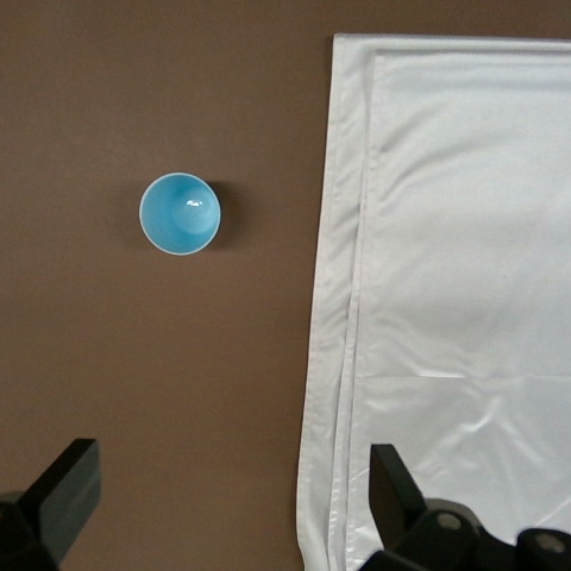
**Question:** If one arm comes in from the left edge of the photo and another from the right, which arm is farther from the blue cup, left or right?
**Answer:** right

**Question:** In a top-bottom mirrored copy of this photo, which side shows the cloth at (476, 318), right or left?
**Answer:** right

